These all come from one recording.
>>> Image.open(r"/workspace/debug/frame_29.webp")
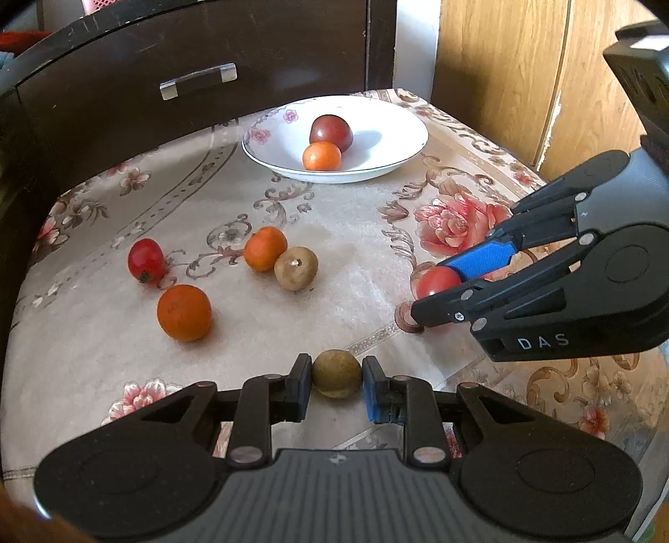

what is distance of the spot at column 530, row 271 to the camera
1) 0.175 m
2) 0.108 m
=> 2) 0.108 m
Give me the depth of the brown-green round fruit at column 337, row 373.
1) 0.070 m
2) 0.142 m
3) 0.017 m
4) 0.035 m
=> 2) 0.142 m
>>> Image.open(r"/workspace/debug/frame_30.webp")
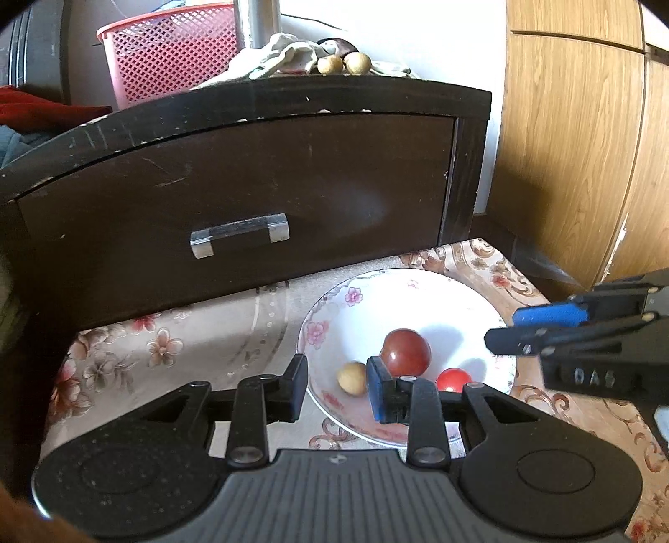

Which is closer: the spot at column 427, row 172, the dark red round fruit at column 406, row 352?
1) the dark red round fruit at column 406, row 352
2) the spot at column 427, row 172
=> 1) the dark red round fruit at column 406, row 352
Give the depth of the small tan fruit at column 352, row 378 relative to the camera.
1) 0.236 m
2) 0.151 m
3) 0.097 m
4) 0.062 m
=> 1) 0.236 m
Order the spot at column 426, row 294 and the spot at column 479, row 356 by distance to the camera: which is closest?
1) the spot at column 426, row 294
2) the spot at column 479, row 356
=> 2) the spot at column 479, row 356
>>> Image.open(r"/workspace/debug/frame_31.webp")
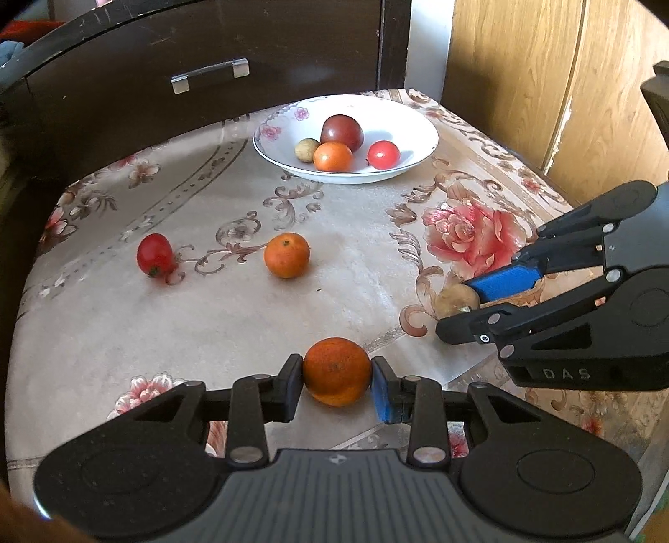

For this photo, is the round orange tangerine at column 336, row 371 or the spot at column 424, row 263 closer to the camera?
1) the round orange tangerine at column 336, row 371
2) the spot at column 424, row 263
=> 1) the round orange tangerine at column 336, row 371
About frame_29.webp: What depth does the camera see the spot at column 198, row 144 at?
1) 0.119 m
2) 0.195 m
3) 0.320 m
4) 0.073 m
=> 3) 0.320 m
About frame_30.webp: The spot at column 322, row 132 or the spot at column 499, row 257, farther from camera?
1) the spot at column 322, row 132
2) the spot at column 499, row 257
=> 2) the spot at column 499, row 257
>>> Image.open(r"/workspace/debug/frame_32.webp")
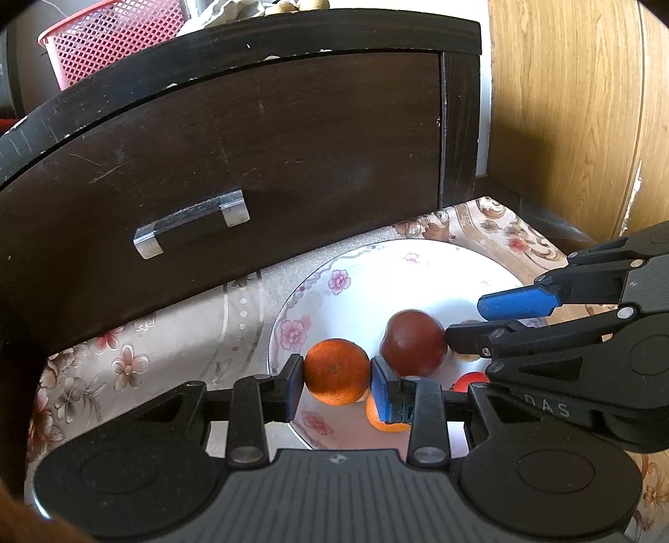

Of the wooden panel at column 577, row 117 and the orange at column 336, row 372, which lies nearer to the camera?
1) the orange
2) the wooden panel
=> 1) the orange
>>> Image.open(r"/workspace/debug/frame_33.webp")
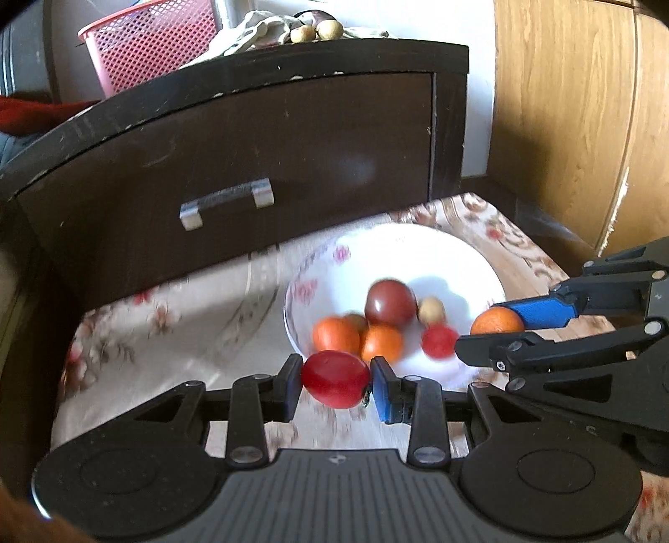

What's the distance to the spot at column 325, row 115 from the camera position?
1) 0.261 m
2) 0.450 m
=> 1) 0.261 m
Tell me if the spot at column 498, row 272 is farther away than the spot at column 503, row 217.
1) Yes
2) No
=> 2) No
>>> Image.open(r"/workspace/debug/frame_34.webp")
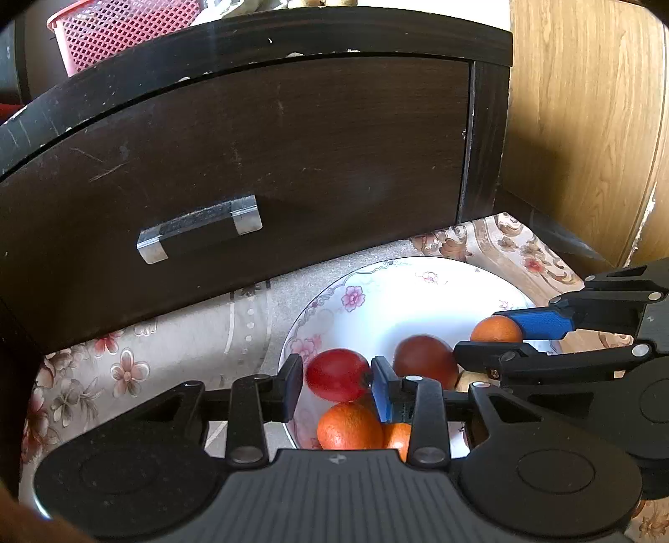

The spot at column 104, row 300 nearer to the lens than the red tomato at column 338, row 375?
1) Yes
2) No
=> 2) No
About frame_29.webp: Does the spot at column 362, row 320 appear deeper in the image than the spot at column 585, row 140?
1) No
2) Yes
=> 1) No
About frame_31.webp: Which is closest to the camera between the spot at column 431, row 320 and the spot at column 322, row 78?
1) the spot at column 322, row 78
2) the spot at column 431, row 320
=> 2) the spot at column 431, row 320
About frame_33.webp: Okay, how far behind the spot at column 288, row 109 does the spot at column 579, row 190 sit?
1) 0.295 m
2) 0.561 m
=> 1) 0.295 m
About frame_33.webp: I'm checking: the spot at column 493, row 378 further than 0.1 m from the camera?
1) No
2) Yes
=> 2) Yes
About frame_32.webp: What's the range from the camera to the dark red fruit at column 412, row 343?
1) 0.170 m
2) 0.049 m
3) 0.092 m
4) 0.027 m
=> 1) 0.170 m
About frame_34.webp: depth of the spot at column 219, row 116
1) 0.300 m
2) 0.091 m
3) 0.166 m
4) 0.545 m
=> 3) 0.166 m
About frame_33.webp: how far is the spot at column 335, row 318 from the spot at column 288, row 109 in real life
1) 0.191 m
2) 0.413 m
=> 1) 0.191 m
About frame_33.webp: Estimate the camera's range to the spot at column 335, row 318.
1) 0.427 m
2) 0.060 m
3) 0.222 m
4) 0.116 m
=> 3) 0.222 m
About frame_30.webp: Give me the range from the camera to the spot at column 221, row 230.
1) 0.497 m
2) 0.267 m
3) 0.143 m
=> 2) 0.267 m
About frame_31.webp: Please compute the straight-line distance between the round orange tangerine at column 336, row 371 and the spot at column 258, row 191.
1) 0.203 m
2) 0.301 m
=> 1) 0.203 m
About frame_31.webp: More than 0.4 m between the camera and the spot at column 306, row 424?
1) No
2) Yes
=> 1) No
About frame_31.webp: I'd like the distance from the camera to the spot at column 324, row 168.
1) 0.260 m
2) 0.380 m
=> 1) 0.260 m
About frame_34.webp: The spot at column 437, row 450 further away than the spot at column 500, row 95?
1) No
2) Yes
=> 1) No
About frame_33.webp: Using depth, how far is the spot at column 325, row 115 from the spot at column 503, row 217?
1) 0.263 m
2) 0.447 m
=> 1) 0.263 m
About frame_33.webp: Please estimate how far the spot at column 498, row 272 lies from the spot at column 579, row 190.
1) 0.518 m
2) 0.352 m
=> 1) 0.518 m
